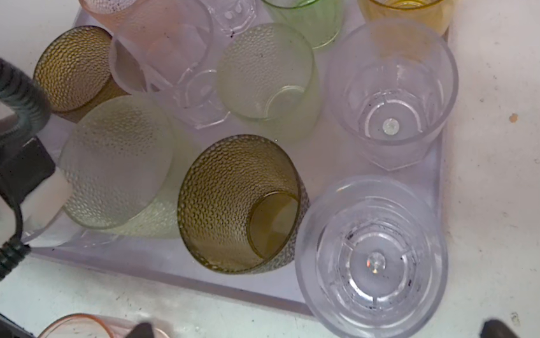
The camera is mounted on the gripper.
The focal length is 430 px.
Query: what depth is point (75,78) at
[cm] A rough figure will do.
Result: 36
Query: ok so point (530,240) and point (114,296), which one is further away from the camera in this shot
Result: point (114,296)
Query: Less than 20 cm from the camera: is that where point (116,308) is?
Result: no
Query: Guess how far point (153,140) is from the lens. [cm] A rough figure will do.
Result: 27
Query: how far point (114,296) from point (374,29)
[cm] A rough figure will do.
Result: 28
